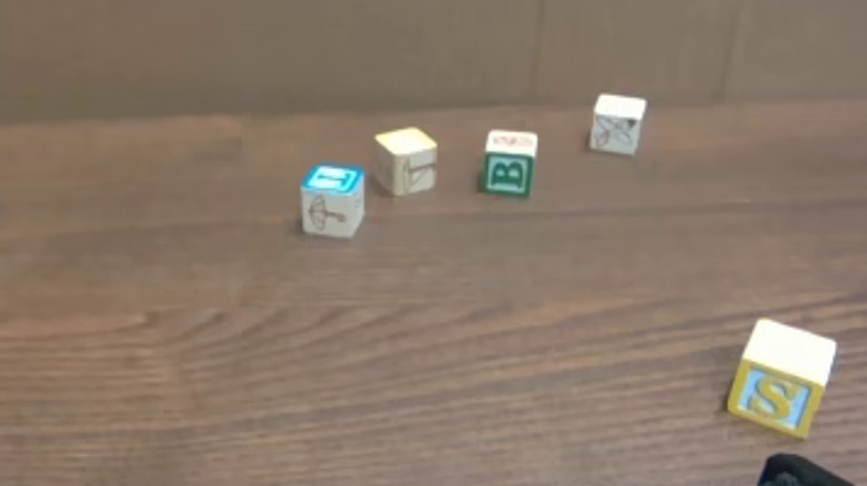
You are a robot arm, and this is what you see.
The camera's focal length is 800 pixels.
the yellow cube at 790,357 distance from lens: 0.32 meters
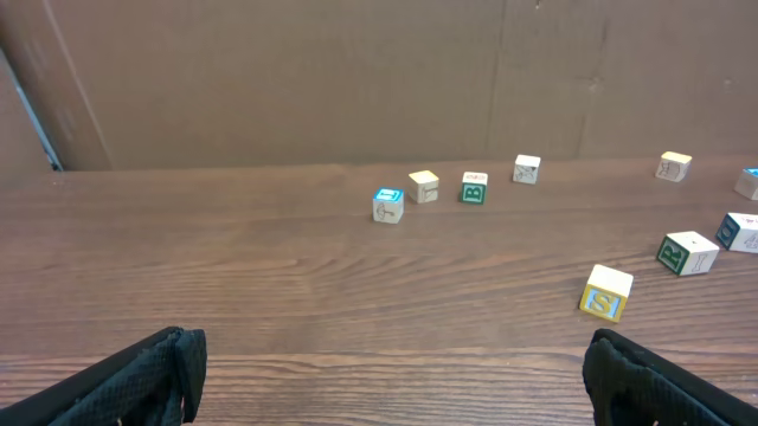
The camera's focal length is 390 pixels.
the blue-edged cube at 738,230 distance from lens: 0.38 meters
